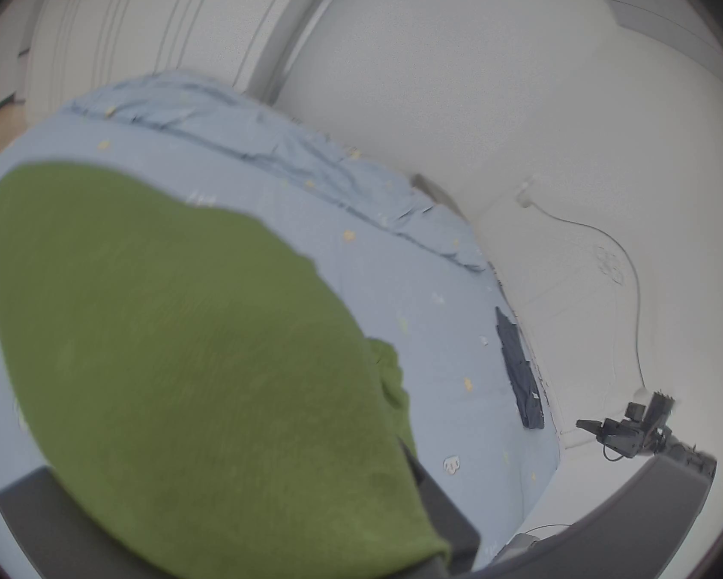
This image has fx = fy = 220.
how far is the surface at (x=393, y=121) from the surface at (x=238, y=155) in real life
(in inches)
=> 49.4 in
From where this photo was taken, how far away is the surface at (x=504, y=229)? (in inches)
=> 48.5 in
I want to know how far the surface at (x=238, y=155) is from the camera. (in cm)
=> 45.2 cm
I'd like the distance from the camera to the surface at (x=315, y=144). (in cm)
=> 63.0 cm
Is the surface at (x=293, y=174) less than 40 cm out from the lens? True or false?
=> false
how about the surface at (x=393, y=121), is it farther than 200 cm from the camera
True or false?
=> false
